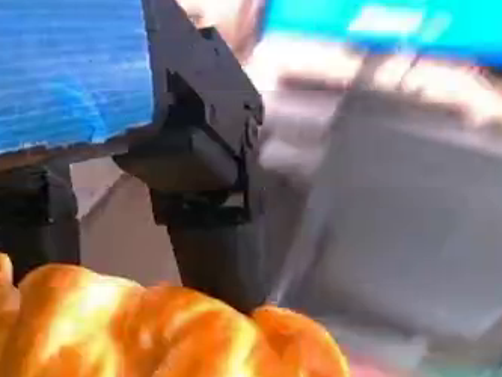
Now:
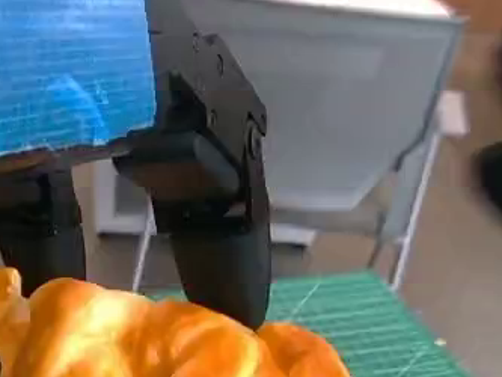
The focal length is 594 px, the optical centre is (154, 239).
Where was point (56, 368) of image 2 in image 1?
moved
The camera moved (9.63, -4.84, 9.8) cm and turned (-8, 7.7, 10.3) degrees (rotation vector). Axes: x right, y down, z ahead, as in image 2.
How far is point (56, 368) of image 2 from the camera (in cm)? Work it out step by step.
Match in image 1: it moved, so can't triangulate
Estimated depth: about 10.4 cm
